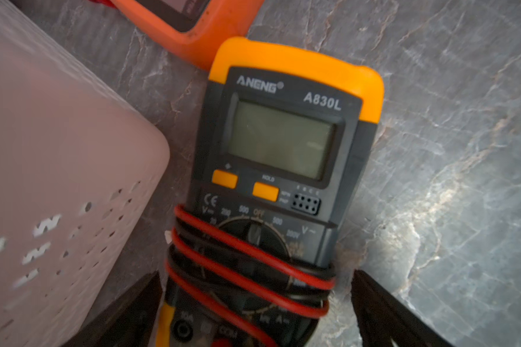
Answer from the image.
Q: Which direction, right or left, would a robot push the white perforated basket at (38, 143) to get it to the yellow multimeter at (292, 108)?
A: right
Q: Considering only up and down in the image, which one takes the gripper away from the white perforated basket at (38, 143)?
A: down
Q: Considering only vertical motion in the image, which direction moves the gripper toward the yellow multimeter?
A: up
